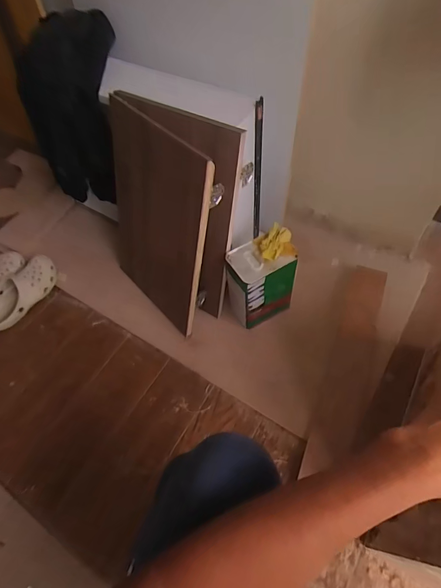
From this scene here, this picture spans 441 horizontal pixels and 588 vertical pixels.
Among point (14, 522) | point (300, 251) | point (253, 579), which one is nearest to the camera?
point (253, 579)

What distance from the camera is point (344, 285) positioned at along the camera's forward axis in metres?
1.009

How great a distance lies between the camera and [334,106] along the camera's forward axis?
0.849 metres

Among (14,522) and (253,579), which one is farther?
(14,522)

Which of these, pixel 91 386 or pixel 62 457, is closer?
pixel 62 457

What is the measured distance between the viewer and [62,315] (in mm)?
1090

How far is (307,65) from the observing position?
0.778m

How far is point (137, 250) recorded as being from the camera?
1.004 meters

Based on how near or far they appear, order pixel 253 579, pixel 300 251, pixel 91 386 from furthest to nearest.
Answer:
pixel 300 251, pixel 91 386, pixel 253 579

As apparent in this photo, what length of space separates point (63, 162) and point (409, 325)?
1066 mm

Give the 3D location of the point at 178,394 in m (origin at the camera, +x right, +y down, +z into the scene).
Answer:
(-0.108, 0.262, 0.911)

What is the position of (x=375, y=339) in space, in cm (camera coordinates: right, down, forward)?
(40.4, 12.0, 91.1)

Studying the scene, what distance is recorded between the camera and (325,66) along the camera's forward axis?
2.586ft

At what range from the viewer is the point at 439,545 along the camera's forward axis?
454 mm

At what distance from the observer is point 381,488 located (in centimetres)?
28.6

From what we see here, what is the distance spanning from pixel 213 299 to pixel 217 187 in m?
0.344

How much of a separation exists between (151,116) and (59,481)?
0.839 m

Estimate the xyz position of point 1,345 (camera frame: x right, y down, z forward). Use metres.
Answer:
(-0.614, 0.145, 0.982)

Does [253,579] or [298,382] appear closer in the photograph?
[253,579]

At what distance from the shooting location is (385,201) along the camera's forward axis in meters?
1.009

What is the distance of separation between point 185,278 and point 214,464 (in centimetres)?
53.7

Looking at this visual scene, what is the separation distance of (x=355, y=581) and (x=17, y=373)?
94.7 centimetres

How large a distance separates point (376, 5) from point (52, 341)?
3.838 ft
